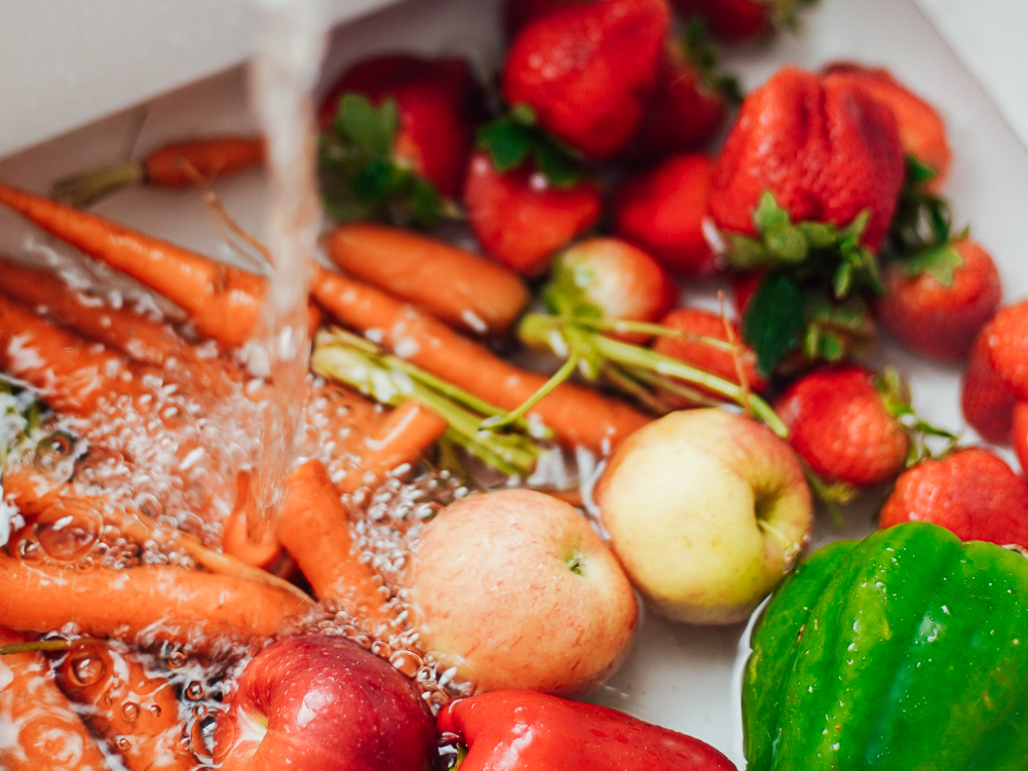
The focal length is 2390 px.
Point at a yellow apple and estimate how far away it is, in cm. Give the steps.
Pixel: (520, 592)
Edge pixels: (418, 540), (625, 648)
Size in pixels = sqrt((625 - 418)^2 + (648 - 540)^2) = 233 px
Actual size: about 6.3 cm
Distance = focal length * actual size / size in pixels = 2390 * 6.3 / 233 = 64.6 cm
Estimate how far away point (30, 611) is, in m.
0.647
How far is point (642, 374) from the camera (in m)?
0.721
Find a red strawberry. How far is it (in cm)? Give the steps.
Pixel: (810, 156)
Edge pixels: (718, 161), (902, 154)
Size in pixels = sqrt((902 - 718)^2 + (161 - 154)^2) = 184 px
Actual size: about 5.4 cm
Distance = focal length * actual size / size in pixels = 2390 * 5.4 / 184 = 70.1 cm
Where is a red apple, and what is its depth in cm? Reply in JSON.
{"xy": [322, 755], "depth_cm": 59.7}
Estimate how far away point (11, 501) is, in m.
0.671
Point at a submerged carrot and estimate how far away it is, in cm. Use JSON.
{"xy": [139, 258], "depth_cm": 72.2}
